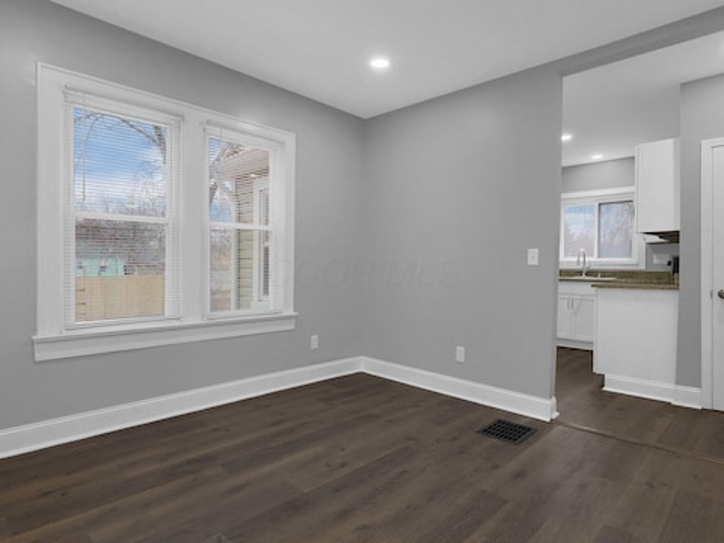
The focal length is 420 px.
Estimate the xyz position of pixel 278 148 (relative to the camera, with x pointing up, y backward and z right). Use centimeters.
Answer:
(113, -384, -77)

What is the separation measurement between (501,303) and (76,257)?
10.3 ft

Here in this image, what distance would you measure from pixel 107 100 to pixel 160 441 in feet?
7.50

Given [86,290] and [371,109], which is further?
[371,109]

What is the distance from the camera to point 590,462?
2484 millimetres

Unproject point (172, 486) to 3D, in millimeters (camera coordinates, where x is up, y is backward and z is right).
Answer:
(-1105, -2150, -975)

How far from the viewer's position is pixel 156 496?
80.7 inches

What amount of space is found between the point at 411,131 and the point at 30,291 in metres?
3.31

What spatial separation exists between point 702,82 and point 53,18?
4762 mm

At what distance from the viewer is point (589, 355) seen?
5432mm

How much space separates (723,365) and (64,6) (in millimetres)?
5343

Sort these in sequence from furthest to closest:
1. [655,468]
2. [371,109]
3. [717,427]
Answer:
1. [371,109]
2. [717,427]
3. [655,468]

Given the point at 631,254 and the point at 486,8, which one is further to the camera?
the point at 631,254

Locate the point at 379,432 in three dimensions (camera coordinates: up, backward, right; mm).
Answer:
(-1113, -2893, 120)

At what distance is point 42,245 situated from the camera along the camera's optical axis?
2.54m

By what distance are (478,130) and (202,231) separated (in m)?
2.46

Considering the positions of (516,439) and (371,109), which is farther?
(371,109)

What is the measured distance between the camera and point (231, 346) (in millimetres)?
3465

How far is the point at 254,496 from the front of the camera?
207cm

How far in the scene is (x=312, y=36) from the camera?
289cm

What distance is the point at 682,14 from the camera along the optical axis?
2528 millimetres

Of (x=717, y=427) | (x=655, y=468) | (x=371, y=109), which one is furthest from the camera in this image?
(x=371, y=109)

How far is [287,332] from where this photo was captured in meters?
3.87
